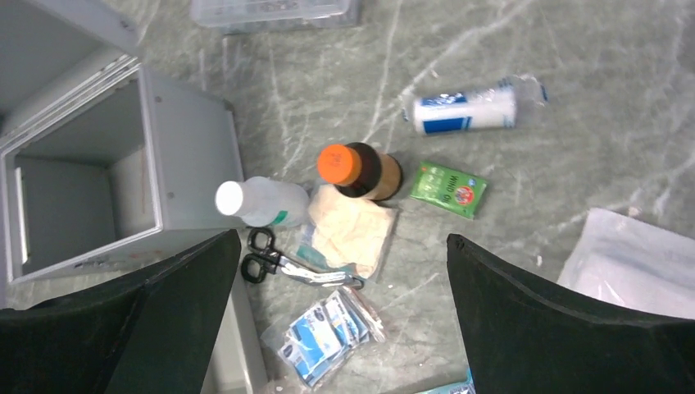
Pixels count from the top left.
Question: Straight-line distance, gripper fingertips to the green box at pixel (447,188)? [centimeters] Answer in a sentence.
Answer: The green box at pixel (447,188) lies roughly 17.4 cm from the fingertips.

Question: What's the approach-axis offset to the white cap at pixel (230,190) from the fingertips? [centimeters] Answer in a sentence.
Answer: Ignoring sideways offset, the white cap at pixel (230,190) is ahead of the fingertips along the gripper's pointing direction by 11.0 cm.

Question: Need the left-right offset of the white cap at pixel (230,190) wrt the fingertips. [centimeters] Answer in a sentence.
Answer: The side offset from the fingertips to the white cap at pixel (230,190) works out to 9.7 cm to the left.

